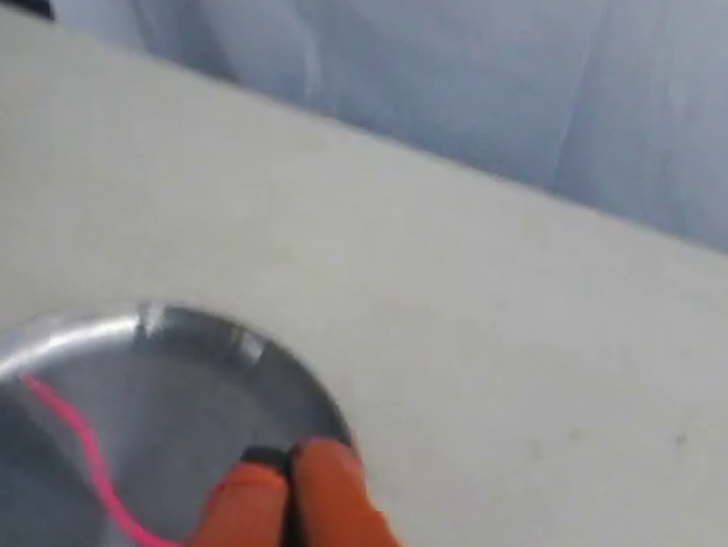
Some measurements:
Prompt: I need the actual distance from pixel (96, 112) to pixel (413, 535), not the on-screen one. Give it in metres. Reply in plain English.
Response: A string stretched from pixel (96, 112) to pixel (413, 535) would measure 0.486 m.

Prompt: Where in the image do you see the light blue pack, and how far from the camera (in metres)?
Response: I'd need a view that shows the light blue pack, and this one doesn't.

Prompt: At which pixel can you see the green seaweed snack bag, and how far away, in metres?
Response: There isn't a green seaweed snack bag in this view.

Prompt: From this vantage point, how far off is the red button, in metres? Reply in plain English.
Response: I don't see any red button in this image.

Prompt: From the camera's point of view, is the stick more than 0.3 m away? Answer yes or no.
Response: yes

